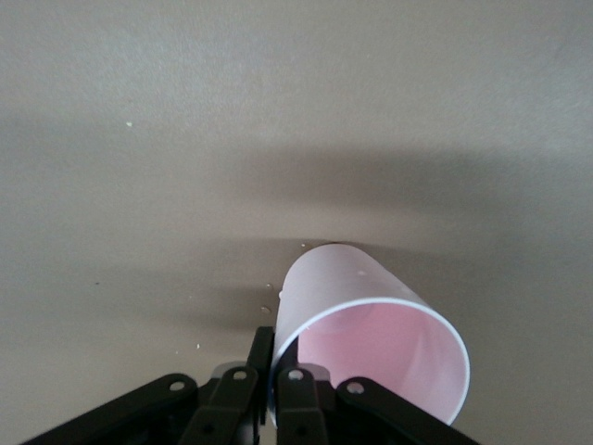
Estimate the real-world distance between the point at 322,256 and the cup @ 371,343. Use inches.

2.2

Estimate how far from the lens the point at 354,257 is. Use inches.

7.2

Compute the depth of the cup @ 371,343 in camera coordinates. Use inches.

7.7

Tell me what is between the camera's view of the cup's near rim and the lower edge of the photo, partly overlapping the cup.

The black gripper is next to the cup, partly overlapping its rim.

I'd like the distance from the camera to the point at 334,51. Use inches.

7.1

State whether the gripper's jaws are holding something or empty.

Holding something

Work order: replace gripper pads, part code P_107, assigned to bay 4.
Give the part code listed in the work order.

The part code is P_107.

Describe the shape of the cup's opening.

The cup's opening is round.

